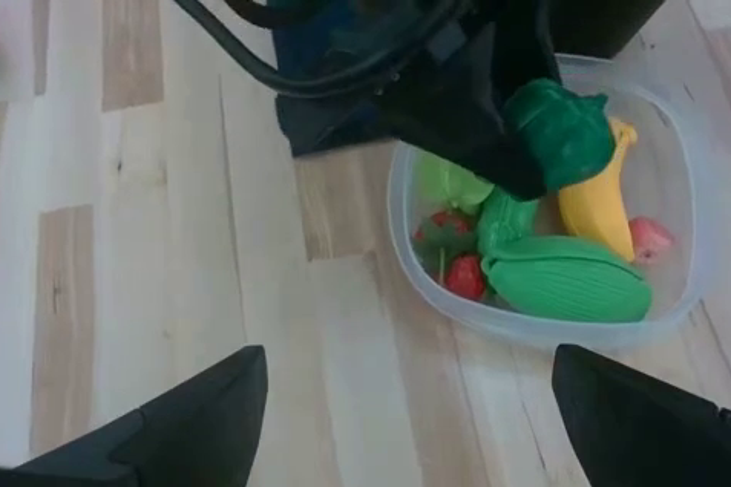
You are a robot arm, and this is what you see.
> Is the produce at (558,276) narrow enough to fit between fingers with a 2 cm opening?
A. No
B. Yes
A
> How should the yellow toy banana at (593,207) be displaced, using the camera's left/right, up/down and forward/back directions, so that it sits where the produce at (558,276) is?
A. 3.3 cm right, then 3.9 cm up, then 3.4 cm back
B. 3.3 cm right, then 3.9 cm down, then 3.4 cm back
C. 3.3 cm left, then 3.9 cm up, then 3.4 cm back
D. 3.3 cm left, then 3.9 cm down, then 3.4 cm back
D
